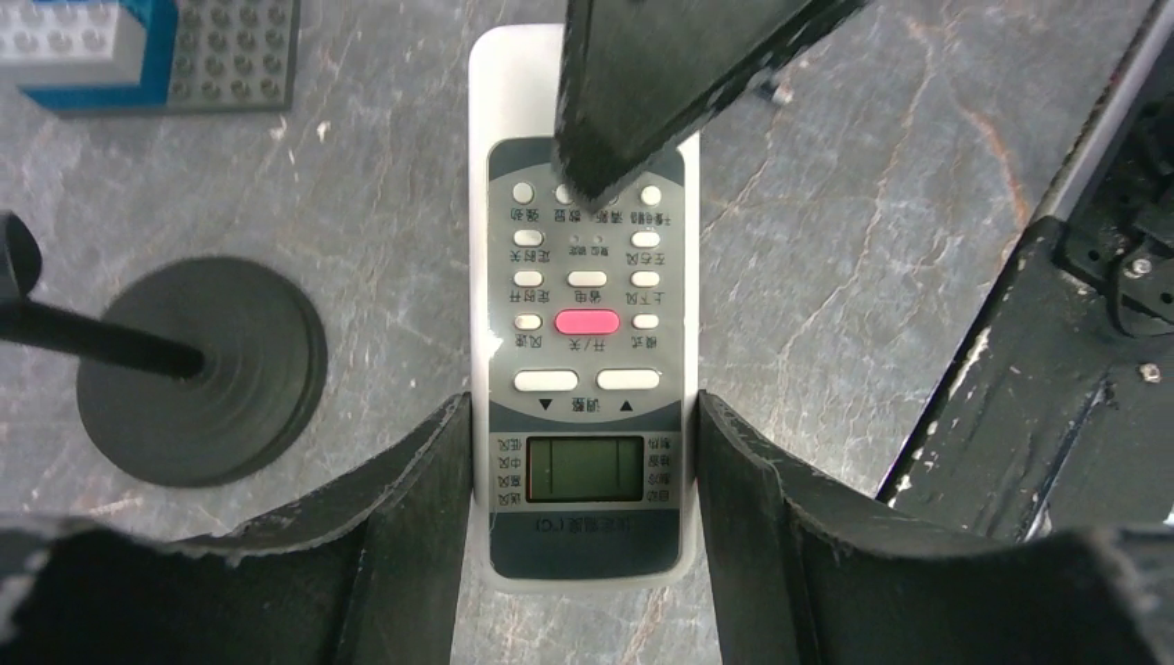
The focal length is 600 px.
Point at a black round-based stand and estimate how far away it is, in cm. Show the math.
Position in the image: (201, 373)
Endpoints: (127, 471), (168, 266)
Size in pixels = √((168 − 127)² + (471 − 266)²) = 209 px
Real size ≈ 9.9 cm
Distance from the camera = focal length × real size ÷ size in pixels = 600 × 9.9 ÷ 209 = 28.4 cm
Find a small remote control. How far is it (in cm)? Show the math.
Position in the image: (580, 277)
Endpoints: (471, 308), (697, 308)
Size in pixels = 697 − 471 = 226 px
Real size ≈ 5.1 cm
Distance from the camera = focal length × real size ÷ size in pixels = 600 × 5.1 ÷ 226 = 13.5 cm
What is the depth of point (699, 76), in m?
0.10
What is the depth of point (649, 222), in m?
0.13
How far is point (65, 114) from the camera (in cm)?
32.6
